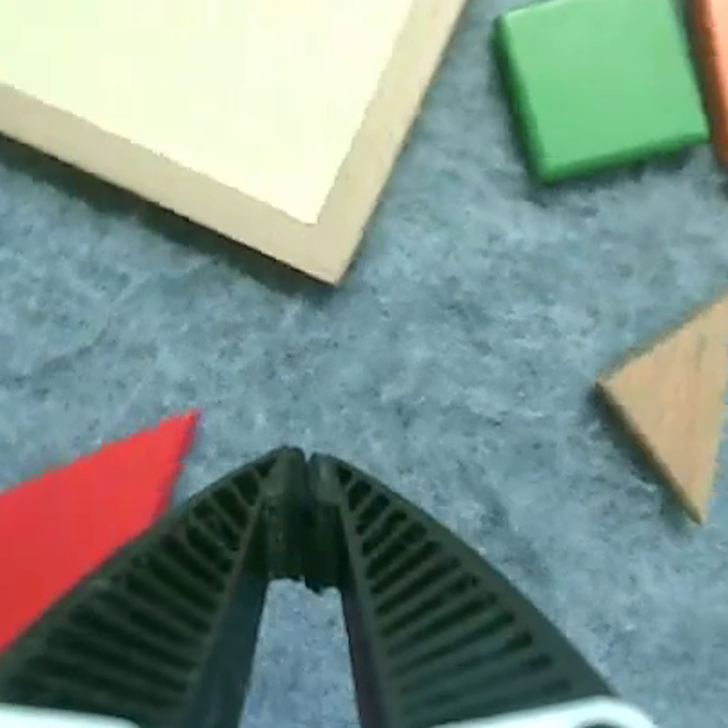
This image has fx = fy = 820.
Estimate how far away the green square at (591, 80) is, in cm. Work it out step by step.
Physical span ≈ 3.8 cm
Edges: (510, 102), (690, 55)
Span in the image = √((690 - 510)² + (102 - 55)²) = 186 px
Depth = focal length × physical span / span in the image = 820 × 3.8 / 186 = 16.8 cm
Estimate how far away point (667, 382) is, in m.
0.167
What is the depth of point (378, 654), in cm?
8.6
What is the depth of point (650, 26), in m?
0.171
